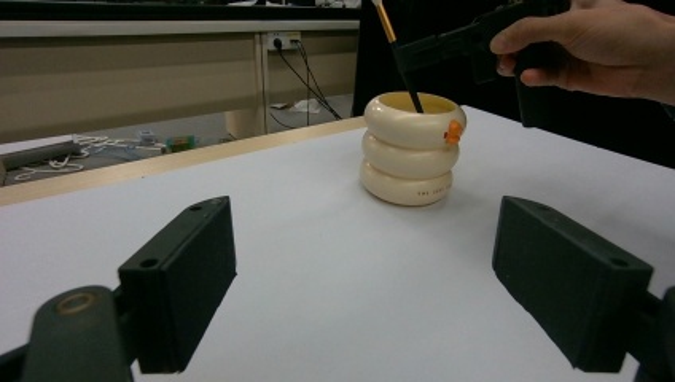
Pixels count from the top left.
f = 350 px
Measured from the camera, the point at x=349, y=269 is 28.4 centimeters away.
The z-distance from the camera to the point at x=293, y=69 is 182.7 centimeters.
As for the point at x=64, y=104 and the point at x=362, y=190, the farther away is the point at x=64, y=104.
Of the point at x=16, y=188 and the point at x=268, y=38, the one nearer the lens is the point at x=16, y=188.
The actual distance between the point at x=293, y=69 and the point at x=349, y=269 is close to 171.6 centimeters.
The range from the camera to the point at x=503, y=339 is 23.3 centimeters.
